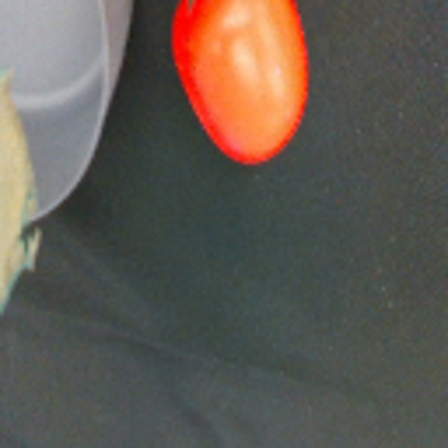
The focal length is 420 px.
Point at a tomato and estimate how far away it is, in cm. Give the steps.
Location: (243, 64)
Edges: (183, 82), (306, 82)
Size in the image = 306 - 183 = 123 px
Real size ≈ 4.8 cm
Depth = focal length × real size / size in the image = 420 × 4.8 / 123 = 16.4 cm
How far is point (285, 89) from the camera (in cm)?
16.5
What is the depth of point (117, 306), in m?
0.272
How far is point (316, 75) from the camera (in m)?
0.212
